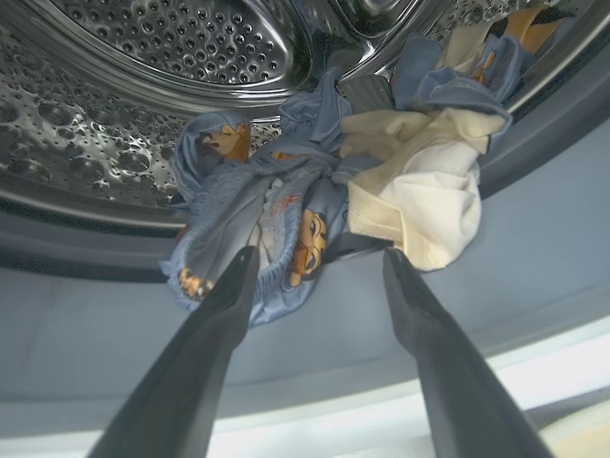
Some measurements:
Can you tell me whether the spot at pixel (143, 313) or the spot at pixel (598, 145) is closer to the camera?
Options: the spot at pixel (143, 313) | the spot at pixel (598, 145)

the spot at pixel (598, 145)

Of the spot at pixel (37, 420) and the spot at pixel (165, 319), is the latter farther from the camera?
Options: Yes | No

Yes

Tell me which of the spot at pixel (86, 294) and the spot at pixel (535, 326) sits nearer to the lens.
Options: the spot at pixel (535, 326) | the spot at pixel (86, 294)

the spot at pixel (535, 326)

